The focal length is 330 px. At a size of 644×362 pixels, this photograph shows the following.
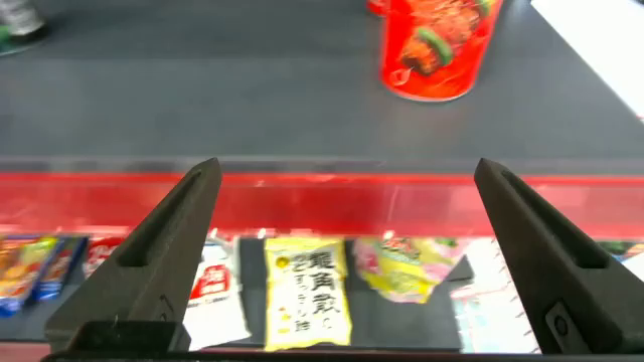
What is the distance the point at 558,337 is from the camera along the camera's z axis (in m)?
0.077

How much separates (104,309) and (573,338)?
10.0 centimetres

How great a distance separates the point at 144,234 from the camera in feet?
0.273

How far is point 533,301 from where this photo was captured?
8.7 cm

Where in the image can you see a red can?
(433, 45)

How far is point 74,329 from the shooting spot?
61 millimetres

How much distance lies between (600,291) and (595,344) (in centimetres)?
1.1

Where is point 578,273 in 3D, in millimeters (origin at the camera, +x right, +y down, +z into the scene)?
(57, 20, 73)

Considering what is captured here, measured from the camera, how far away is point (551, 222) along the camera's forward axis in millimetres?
87

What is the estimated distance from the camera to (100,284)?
0.070 meters

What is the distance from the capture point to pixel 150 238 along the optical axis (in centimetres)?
8.4

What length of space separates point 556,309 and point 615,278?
14mm

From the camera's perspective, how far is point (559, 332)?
0.077m

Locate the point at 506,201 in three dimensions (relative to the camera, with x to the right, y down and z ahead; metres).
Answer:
(0.056, 0.006, 0.099)
